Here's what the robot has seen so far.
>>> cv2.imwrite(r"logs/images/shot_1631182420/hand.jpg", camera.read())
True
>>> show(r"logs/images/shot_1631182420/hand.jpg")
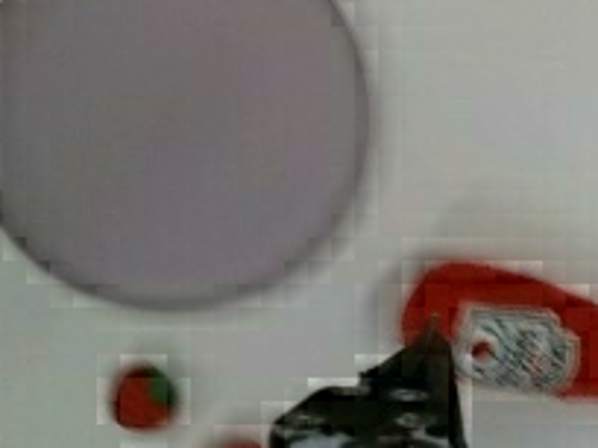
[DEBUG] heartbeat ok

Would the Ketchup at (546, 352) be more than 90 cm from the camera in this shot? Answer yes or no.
No
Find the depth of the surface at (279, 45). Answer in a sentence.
Measured from the camera, the surface at (279, 45) is 46.6 cm away.
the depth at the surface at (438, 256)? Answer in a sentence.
The distance from the camera to the surface at (438, 256) comes out to 47.9 cm.
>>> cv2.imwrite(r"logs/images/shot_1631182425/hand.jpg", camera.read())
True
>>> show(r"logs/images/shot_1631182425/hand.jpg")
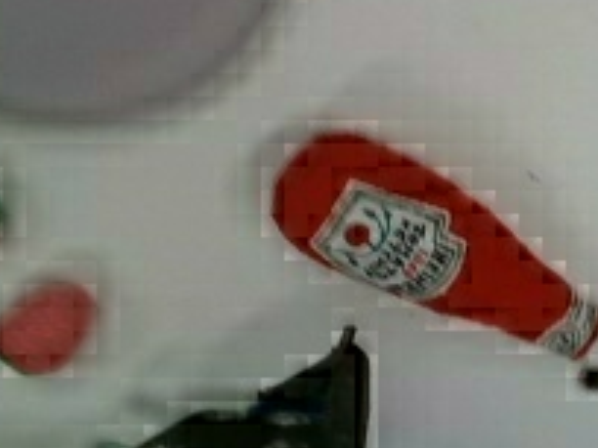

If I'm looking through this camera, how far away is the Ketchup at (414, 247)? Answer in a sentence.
Seen from the camera, the Ketchup at (414, 247) lies at a depth of 40.6 cm.
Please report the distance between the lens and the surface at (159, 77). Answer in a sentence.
In this image, the depth of the surface at (159, 77) is roughly 43.0 cm.
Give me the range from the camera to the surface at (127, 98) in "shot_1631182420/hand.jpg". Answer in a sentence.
In camera coordinates, the surface at (127, 98) in "shot_1631182420/hand.jpg" has a depth of 46.6 cm.
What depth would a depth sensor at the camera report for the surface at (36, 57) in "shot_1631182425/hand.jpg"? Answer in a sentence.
The depth of the surface at (36, 57) in "shot_1631182425/hand.jpg" is 42.5 cm.
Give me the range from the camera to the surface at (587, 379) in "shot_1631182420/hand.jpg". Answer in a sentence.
Relative to the camera, the surface at (587, 379) in "shot_1631182420/hand.jpg" sits at a depth of 44.8 cm.
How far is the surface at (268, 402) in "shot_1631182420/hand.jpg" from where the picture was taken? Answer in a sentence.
The distance from the camera to the surface at (268, 402) in "shot_1631182420/hand.jpg" is 49.1 cm.
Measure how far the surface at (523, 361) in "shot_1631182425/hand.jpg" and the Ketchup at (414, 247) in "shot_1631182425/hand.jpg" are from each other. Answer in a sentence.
A straight line from the surface at (523, 361) in "shot_1631182425/hand.jpg" to the Ketchup at (414, 247) in "shot_1631182425/hand.jpg" would be 9.3 cm long.
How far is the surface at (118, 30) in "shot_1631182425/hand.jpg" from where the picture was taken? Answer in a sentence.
The distance from the camera to the surface at (118, 30) in "shot_1631182425/hand.jpg" is 42.1 cm.
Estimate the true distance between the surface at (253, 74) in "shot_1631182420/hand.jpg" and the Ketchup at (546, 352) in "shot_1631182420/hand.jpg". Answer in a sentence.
The distance of the surface at (253, 74) in "shot_1631182420/hand.jpg" from the Ketchup at (546, 352) in "shot_1631182420/hand.jpg" is about 20.6 cm.
